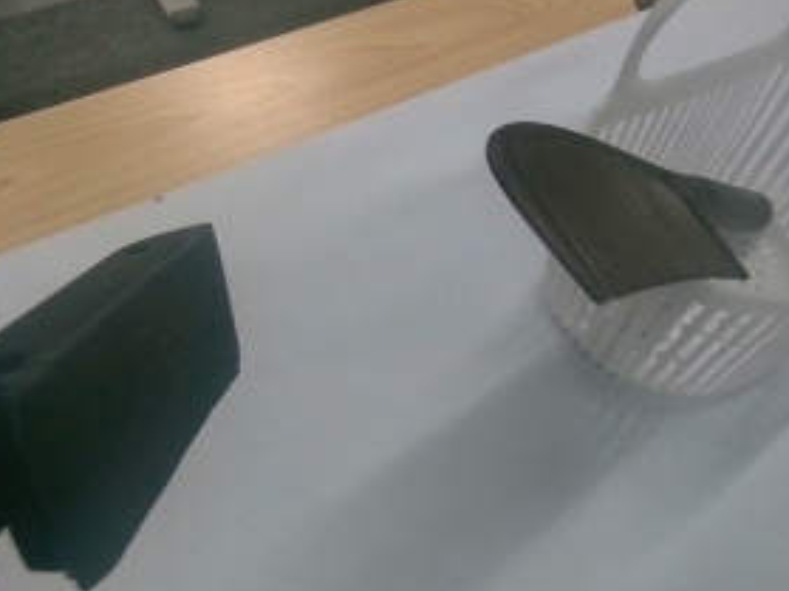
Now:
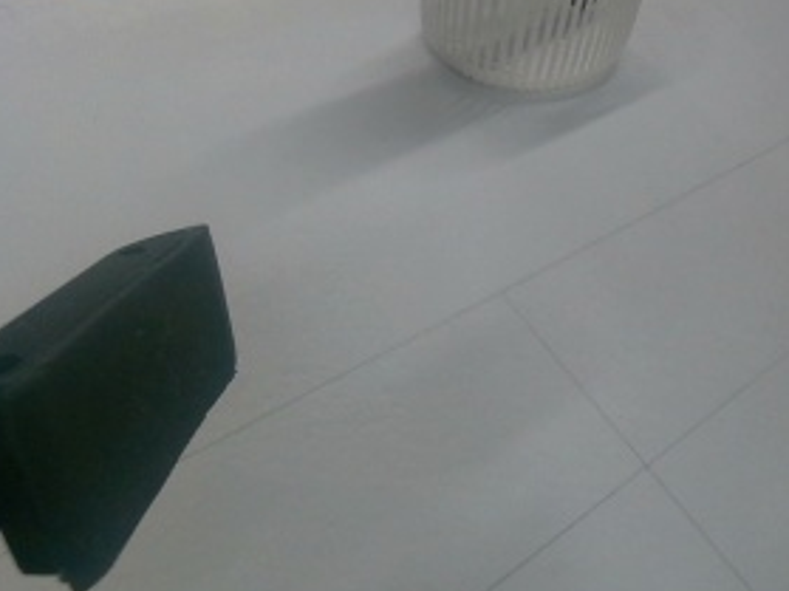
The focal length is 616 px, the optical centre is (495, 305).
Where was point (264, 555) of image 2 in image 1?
out of view
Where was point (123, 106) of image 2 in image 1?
hidden
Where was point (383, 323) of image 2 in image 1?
out of view
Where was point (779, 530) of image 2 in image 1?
out of view
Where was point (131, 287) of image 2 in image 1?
on the gripper
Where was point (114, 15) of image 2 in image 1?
hidden
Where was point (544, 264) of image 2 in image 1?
out of view
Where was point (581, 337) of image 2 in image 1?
out of view
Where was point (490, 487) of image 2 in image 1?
out of view
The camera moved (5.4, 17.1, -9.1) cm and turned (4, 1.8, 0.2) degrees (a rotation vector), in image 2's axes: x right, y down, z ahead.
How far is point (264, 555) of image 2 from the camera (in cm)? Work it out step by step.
In image 1: out of view, so can't triangulate
Estimated depth ≈ 19.4 cm
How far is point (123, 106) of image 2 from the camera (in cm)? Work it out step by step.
In image 1: hidden, so can't triangulate
Estimated depth ≈ 29.4 cm
